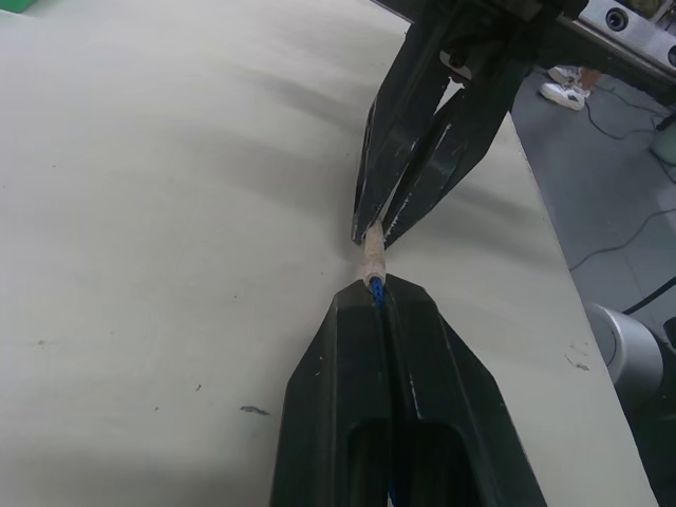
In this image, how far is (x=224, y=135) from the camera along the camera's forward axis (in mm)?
147

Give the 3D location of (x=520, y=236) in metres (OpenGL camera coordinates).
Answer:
(0.070, 0.006, -0.157)

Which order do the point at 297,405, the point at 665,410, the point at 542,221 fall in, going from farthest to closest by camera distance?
the point at 665,410, the point at 542,221, the point at 297,405

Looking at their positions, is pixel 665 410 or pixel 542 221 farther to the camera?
pixel 665 410

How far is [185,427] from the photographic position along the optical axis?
0.281 ft

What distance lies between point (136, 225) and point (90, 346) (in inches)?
1.43

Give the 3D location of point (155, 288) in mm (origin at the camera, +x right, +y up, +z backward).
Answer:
(-45, -9, -103)

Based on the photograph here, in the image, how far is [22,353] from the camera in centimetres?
8.7

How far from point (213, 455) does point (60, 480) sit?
1.07 inches

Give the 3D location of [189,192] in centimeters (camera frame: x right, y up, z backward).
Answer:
(-4.4, 1.8, -12.6)

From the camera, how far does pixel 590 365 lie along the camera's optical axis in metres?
0.125

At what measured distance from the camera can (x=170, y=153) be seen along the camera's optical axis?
0.135 metres

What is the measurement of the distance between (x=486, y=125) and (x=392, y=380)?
0.257 feet

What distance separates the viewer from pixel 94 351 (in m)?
0.090

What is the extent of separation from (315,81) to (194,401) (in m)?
0.152

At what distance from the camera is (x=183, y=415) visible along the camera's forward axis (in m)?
0.087

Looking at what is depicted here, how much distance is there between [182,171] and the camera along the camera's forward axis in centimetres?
13.1

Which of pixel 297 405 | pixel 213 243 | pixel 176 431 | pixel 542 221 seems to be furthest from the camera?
pixel 542 221

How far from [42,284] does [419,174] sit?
96 mm

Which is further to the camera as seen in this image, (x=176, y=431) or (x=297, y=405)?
(x=176, y=431)

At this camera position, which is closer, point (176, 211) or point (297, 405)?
point (297, 405)

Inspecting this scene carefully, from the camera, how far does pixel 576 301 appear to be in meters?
0.141
